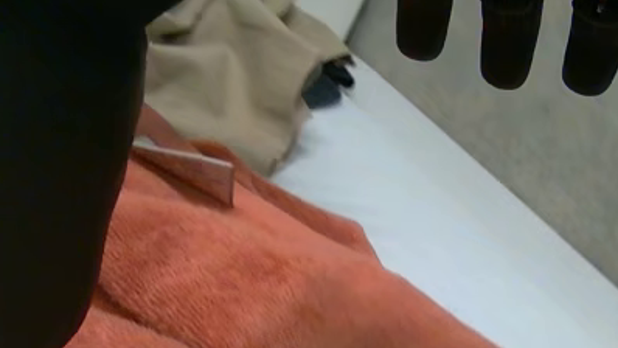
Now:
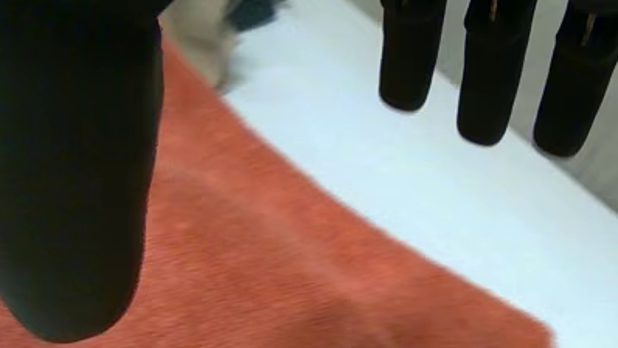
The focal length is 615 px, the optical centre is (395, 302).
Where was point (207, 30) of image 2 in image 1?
[285, 102]
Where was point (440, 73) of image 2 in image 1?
[488, 172]
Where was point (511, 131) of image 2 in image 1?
[556, 233]
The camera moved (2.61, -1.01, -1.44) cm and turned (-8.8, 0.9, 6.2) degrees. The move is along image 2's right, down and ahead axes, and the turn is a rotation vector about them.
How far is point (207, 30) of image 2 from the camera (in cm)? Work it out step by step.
Same point in image 1: (285, 102)
Lens distortion: small
With the camera's turn undone = (285, 102) rotated by (8.8, -0.9, -6.2) degrees = (240, 5)
Parallax in x = 240 - 207 = 33 px
Pixels from centre = 240 - 395 = -155 px
Depth = (focal length × move right - pixels from centre × move ahead) / parallax = (615 × 2.61 - (-155) × (-1.44)) / 33 = (1605.15 - 223.2) / 33 = 1381.95 / 33 = 41.9 cm
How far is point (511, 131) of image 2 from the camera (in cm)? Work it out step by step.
Same point in image 1: (556, 233)
Lens distortion: small
With the camera's turn undone = (556, 233) rotated by (8.8, -0.9, -6.2) degrees = (537, 118)
Parallax in x = 537 - 511 = 26 px
Pixels from centre = 537 - 395 = 142 px
Depth = (focal length × move right - pixels from centre × move ahead) / parallax = (615 × 2.61 - 142 × (-1.44)) / 26 = (1605.15 - (-204.48)) / 26 = 1809.63 / 26 = 69.6 cm
